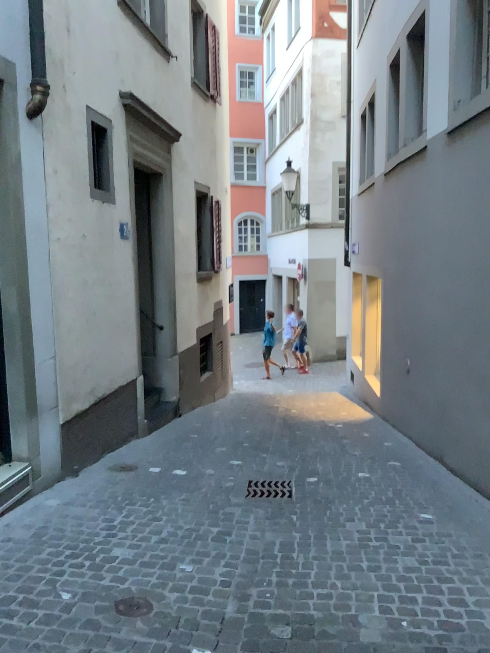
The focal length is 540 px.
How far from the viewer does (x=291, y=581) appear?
2.74 m

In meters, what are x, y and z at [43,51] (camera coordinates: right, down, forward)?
(-1.37, -1.83, 3.72)

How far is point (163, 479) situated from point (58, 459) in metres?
0.82

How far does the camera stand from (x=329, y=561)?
9.71 ft

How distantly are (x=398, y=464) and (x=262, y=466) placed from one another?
47.4 inches

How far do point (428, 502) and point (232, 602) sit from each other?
193 centimetres

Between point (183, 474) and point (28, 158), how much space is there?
2669mm

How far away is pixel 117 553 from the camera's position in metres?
3.00

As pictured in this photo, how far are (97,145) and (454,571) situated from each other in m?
4.36

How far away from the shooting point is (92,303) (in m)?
4.91

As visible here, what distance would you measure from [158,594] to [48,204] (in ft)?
9.02

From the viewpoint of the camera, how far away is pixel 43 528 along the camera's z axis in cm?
330

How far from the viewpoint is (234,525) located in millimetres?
3467

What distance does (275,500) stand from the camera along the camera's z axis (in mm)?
3961

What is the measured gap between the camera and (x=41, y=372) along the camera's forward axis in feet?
12.5

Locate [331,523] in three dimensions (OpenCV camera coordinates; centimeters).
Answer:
(57, 131, 351)

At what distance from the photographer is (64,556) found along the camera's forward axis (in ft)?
9.66

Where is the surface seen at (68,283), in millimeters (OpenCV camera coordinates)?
(-1398, -289, 4348)
